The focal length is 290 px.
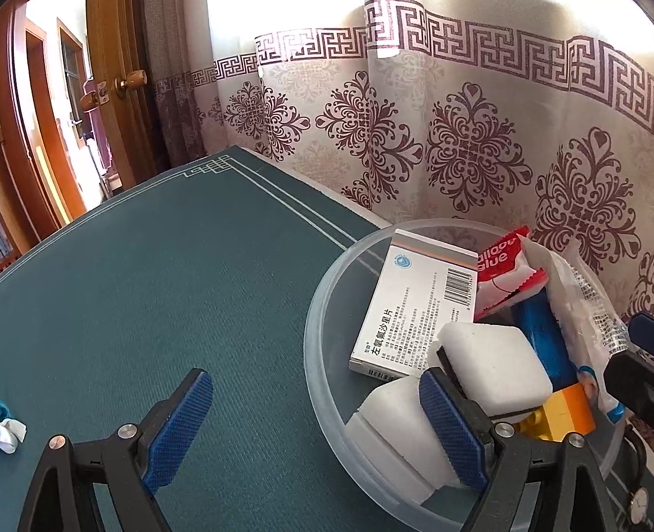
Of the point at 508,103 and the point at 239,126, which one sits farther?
the point at 239,126

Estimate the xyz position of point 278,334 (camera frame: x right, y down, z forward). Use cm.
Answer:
(-3.2, 4.5, 18.2)

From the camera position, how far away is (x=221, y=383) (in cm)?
15.4

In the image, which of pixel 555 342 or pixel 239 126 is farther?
pixel 239 126

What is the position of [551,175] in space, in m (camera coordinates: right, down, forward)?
(0.188, -0.081, 0.176)

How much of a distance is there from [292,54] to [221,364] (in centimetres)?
37.4

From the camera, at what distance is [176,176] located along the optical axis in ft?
1.321

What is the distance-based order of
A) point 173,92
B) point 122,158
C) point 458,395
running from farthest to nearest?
point 173,92, point 122,158, point 458,395

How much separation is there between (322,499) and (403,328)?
0.330 ft

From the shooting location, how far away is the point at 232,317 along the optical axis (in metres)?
0.193

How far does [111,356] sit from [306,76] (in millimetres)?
387

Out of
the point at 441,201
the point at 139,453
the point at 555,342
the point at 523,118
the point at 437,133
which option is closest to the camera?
the point at 139,453

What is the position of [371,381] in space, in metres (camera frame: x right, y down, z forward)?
(0.025, 0.063, 0.147)

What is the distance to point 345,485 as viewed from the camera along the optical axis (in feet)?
0.362

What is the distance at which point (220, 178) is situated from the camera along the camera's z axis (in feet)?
1.241

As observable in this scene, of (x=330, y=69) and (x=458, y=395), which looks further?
(x=330, y=69)

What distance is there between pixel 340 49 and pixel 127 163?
0.542 m

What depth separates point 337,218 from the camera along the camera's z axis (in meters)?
0.284

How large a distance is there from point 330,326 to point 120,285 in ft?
0.693

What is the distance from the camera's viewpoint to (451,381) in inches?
4.09

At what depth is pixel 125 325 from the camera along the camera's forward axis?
185mm

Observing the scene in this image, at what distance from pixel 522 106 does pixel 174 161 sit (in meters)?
0.984

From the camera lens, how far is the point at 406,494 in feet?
0.265
